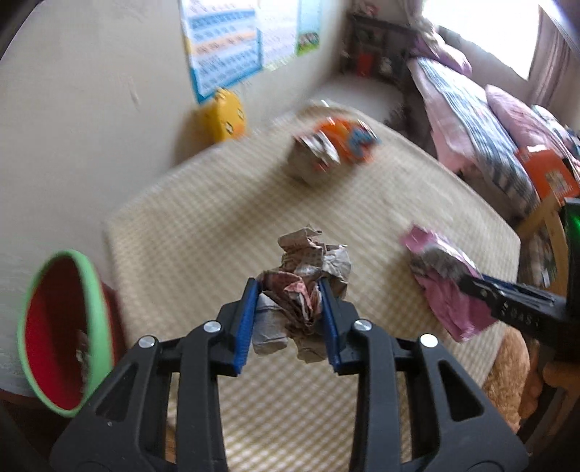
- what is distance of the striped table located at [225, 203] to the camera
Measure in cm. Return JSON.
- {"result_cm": 28.0}
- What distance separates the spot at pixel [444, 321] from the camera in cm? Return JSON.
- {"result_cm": 17.9}
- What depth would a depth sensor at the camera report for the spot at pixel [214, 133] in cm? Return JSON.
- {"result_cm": 60.7}
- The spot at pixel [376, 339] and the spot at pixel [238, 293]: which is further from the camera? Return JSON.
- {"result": "spot at pixel [238, 293]"}
